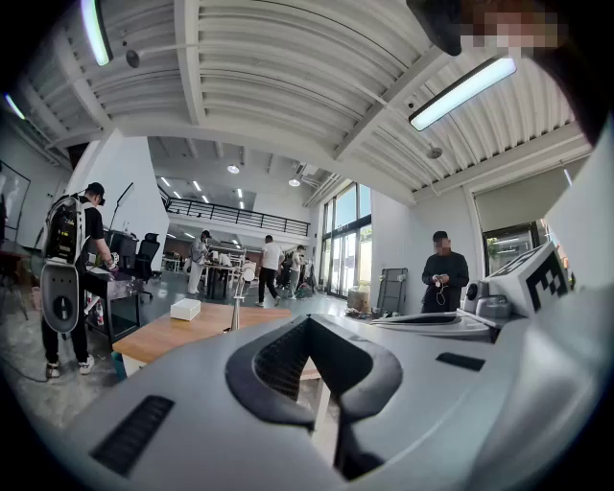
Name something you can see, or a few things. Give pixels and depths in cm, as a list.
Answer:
- small white box (185, 310): 73.3 cm

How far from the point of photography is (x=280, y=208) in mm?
6875

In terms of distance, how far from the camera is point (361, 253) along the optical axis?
448.6cm

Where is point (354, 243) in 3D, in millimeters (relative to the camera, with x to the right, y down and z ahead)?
(1655, -68, 4829)

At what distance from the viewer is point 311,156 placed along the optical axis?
1770 mm

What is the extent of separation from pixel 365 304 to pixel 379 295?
580mm

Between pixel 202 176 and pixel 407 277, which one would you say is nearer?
pixel 407 277

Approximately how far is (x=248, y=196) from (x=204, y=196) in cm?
228.0

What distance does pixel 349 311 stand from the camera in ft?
10.339

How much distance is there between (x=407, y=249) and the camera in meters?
2.645

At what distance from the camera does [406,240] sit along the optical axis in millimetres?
2695

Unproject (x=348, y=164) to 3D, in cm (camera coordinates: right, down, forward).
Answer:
(63.3, -120.7, 195.5)

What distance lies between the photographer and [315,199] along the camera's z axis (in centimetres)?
688.9

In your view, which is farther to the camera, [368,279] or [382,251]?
[368,279]

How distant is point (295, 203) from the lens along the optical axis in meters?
7.175

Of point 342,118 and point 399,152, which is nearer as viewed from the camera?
point 342,118

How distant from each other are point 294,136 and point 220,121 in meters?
0.978

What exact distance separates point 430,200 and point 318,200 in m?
5.178
